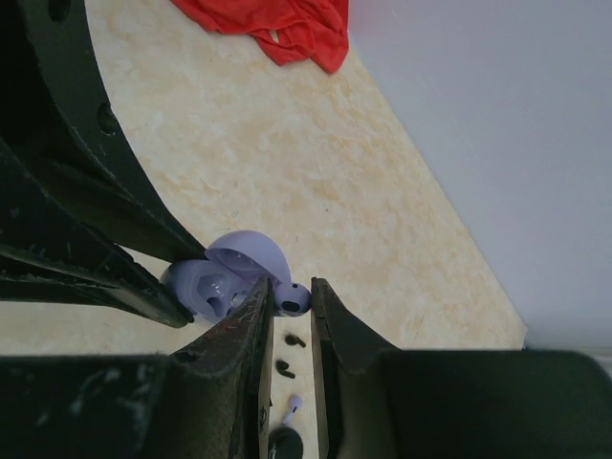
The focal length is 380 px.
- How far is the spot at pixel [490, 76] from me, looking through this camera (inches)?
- 22.1 in
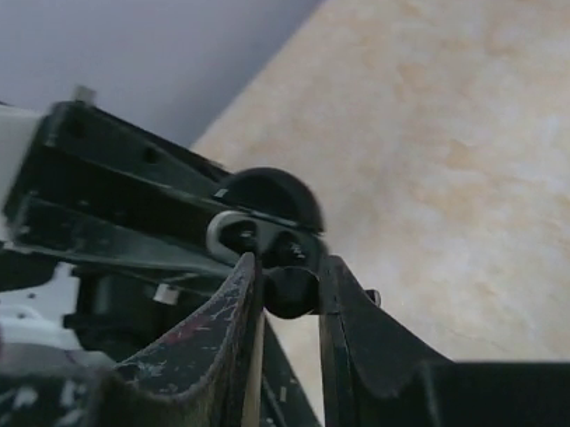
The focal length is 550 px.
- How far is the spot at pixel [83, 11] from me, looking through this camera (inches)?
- 25.4 in
